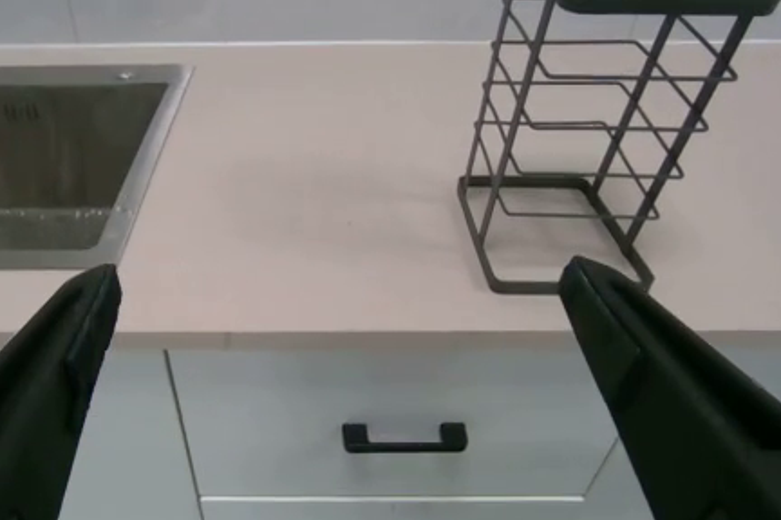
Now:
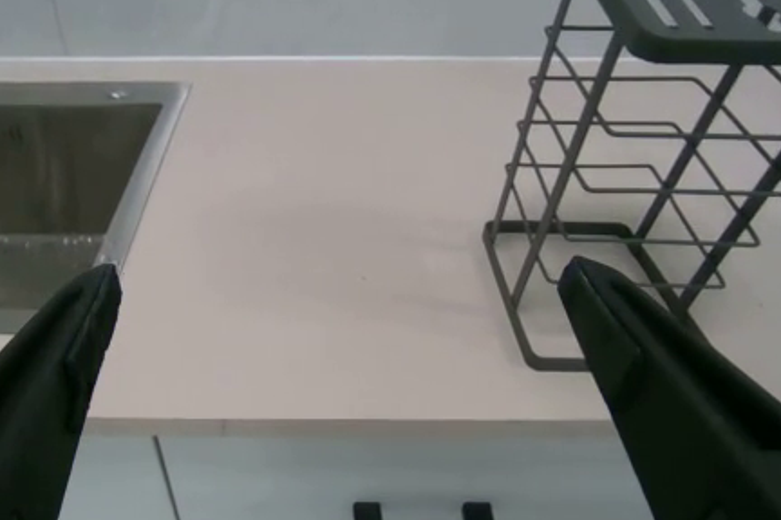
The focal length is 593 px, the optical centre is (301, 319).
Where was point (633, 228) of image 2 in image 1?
[590, 180]
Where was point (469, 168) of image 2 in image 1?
[446, 135]
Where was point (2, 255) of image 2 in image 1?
[18, 226]
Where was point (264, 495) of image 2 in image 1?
[263, 414]
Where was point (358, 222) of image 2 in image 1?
[346, 179]
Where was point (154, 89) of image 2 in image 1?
[160, 70]
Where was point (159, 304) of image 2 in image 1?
[169, 244]
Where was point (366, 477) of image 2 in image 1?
[355, 396]
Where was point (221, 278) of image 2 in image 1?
[223, 224]
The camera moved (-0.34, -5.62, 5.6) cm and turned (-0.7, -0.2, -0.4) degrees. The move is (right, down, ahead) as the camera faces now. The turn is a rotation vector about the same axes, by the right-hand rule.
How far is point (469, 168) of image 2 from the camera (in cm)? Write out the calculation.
In image 1: (446, 135)
Lens distortion: small
With the camera's turn undone = (446, 135) rotated by (0.7, 0.2, 0.4) degrees = (450, 128)
Disparity in y = 128 − 168 = -40 px
Pixels from centre = 128 − 319 = -191 px
Depth = (focal length × move down − pixels from centre × move ahead) ÷ disparity = (593 × (-5.62) − (-191) × 5.6) ÷ (-40) = (-3332.66 − (-1069.6)) ÷ (-40) = -2263.06 ÷ (-40) = 56.6 cm
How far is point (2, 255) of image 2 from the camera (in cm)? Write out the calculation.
In image 1: (18, 226)
Lens distortion: small
With the camera's turn undone = (18, 226) rotated by (0.7, 0.2, 0.4) degrees = (21, 217)
Disparity in y = 217 − 255 = -38 px
Pixels from centre = 217 − 319 = -102 px
Depth = (focal length × move down − pixels from centre × move ahead) ÷ disparity = (593 × (-5.62) − (-102) × 5.6) ÷ (-38) = (-3332.66 − (-571.2)) ÷ (-38) = -2761.46 ÷ (-38) = 72.7 cm
